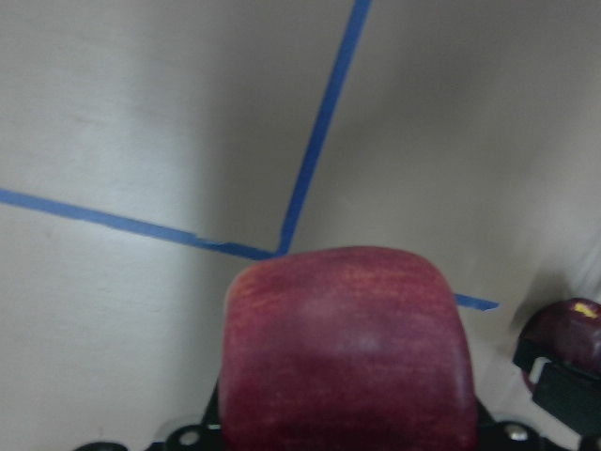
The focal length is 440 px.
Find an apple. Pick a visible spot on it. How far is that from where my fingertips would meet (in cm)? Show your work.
Where the fingertips would meet: at (336, 383), depth ≈ 16.0 cm
Apple: at (347, 356), depth ≈ 12.1 cm
Ahead = object depth − fingertip depth = 12.1 − 16.0 = -3.9 cm
Right of the fingertips ≈ 0.0 cm
Down from the fingertips ≈ -2.2 cm
Straight-line distance = √(ahead² + right² + down²) = √((-3.9)² + 0.0² + (-2.2)²) = 4.5 cm
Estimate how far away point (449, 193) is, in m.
0.316
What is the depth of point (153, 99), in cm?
27.3
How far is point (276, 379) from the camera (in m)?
0.119
